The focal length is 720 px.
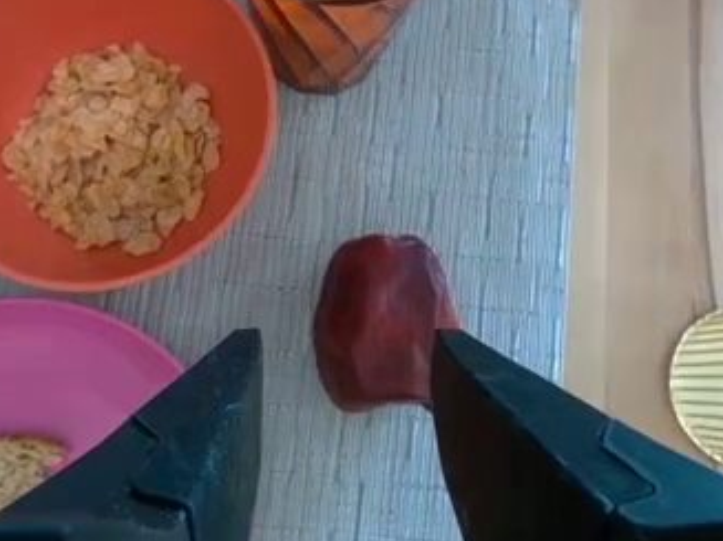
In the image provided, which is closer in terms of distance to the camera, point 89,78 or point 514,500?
point 514,500

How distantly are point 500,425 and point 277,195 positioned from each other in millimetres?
287

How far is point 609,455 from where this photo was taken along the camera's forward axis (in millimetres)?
70

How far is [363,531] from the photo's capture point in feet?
1.10

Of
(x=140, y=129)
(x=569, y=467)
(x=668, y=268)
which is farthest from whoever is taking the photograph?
(x=668, y=268)

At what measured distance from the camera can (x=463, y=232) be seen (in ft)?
1.20

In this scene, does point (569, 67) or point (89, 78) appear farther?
point (569, 67)

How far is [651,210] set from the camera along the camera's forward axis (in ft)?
1.25

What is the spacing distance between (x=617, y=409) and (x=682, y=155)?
0.449 ft

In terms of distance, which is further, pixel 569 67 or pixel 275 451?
pixel 569 67

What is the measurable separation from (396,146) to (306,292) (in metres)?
0.09

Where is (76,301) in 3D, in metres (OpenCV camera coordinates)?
(-0.137, 0.015, 0.334)

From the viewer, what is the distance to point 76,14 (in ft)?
1.04

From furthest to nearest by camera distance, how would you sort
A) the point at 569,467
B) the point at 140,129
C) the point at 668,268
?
the point at 668,268, the point at 140,129, the point at 569,467

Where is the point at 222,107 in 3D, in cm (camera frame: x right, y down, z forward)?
(-6.6, -7.7, 33.4)

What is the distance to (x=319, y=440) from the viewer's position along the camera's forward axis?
34.0cm

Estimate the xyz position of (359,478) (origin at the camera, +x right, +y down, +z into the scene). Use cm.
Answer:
(-0.2, 9.7, 34.0)

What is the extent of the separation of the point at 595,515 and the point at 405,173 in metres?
0.31

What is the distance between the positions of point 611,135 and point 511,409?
335 millimetres

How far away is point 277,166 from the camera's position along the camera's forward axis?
1.181ft

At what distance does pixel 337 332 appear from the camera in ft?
1.01

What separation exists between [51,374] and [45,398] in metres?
0.01

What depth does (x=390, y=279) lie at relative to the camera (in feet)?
1.00
